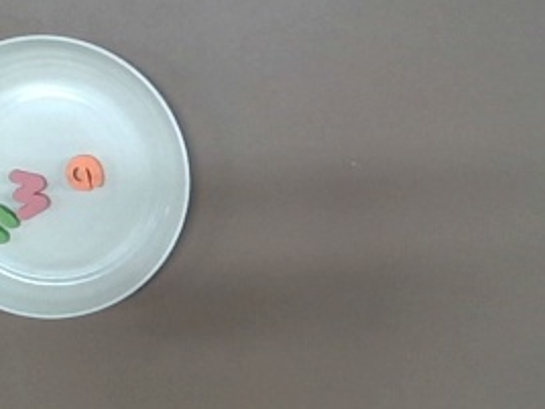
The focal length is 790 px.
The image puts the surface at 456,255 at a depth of 58.9 centimeters.
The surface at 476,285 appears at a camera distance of 59.5 centimeters.
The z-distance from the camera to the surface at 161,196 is 55.1 centimeters.
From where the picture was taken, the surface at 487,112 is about 56.9 centimeters away.
